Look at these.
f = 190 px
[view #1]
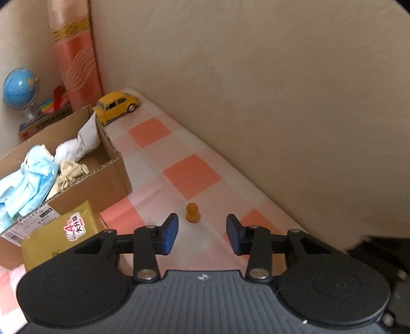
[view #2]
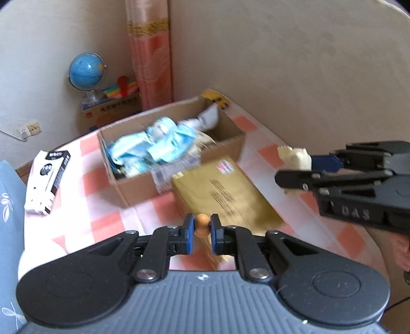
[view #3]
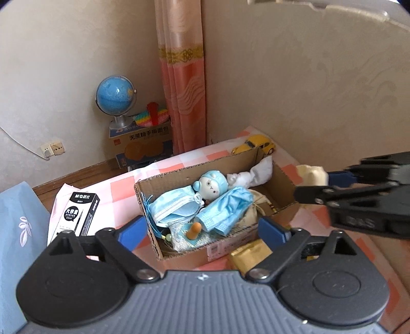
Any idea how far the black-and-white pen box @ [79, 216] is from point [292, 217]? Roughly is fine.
Approximately 38 centimeters.
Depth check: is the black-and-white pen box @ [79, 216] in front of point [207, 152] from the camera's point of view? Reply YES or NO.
YES
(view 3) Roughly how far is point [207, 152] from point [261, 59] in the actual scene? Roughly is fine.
Somewhere around 29 centimeters.
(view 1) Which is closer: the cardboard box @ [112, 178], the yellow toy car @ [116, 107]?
The cardboard box is closest.
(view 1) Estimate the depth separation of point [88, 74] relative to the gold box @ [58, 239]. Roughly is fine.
Point [88, 74] is farther by 45 centimeters.
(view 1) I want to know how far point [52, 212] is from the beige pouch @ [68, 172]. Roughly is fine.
About 6 centimeters apart.
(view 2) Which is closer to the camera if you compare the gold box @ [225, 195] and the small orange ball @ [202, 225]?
The small orange ball, it seems.
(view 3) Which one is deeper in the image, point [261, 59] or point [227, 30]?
point [227, 30]
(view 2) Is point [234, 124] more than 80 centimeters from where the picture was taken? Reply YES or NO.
NO
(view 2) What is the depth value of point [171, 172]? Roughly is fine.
Somewhere near 27 centimeters.
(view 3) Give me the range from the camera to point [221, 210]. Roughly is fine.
Approximately 25 centimeters.
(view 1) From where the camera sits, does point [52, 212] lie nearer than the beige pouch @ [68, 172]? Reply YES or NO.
YES
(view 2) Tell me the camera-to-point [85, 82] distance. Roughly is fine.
Close to 76 centimeters.
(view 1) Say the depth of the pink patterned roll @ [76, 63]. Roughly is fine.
Estimated at 50 centimeters.
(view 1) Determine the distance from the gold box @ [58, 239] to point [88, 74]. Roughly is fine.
Approximately 71 centimeters.
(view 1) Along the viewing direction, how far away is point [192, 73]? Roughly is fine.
Around 24 centimeters.
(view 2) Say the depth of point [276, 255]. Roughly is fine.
8 centimeters or so.
